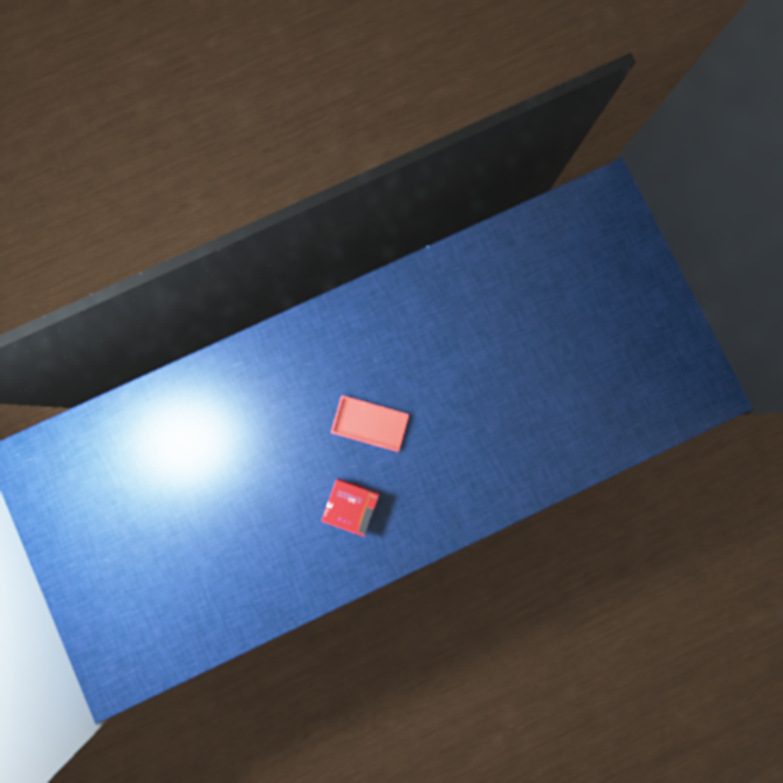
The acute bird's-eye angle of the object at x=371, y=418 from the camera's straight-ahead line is 77°.
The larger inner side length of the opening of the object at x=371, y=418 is 12.8 cm.
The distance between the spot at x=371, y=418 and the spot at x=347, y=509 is 17.7 cm.
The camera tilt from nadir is 4°.
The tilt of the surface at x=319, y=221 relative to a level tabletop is 90°.
